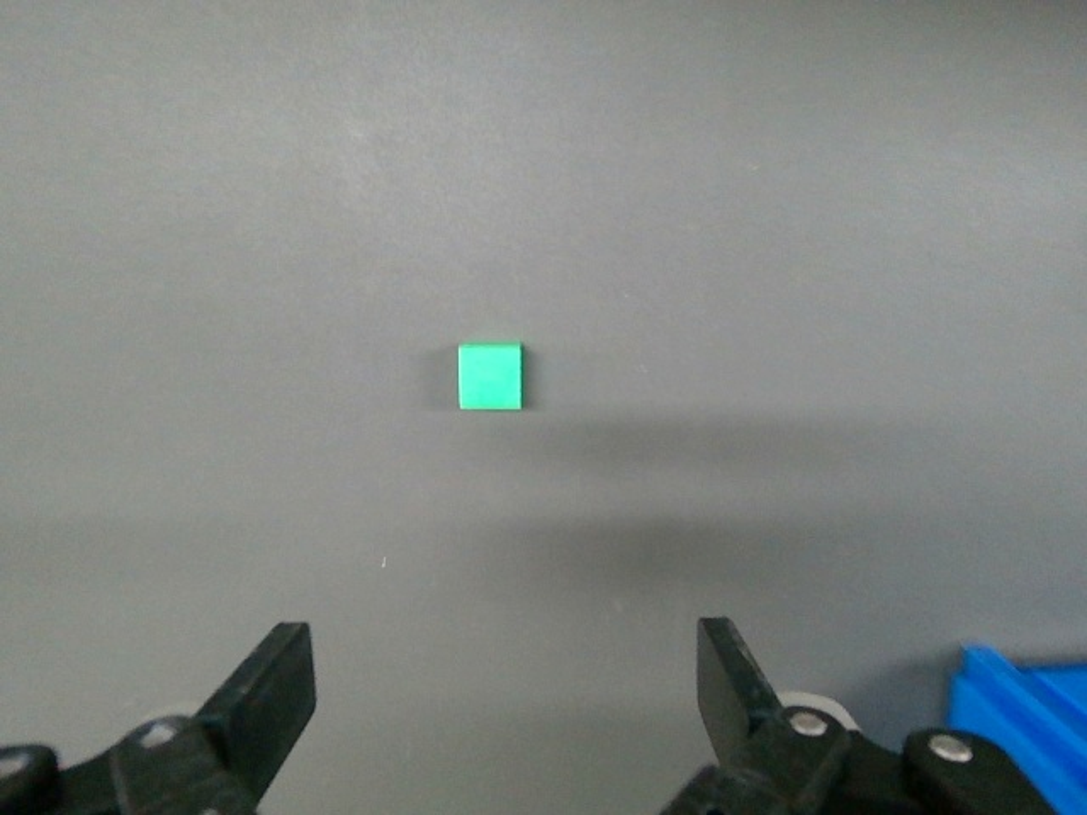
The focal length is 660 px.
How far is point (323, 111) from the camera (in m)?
0.37
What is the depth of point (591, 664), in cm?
44.7
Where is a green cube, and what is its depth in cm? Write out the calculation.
Pixel: (488, 377)
Edges: (490, 343), (490, 410)
Size in pixels = 410 - 343 = 67 px
Physical size ≈ 3.8 cm
Distance = focal length · physical size / size in pixels = 660 · 3.8 / 67 = 37.4 cm
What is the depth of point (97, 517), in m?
0.42
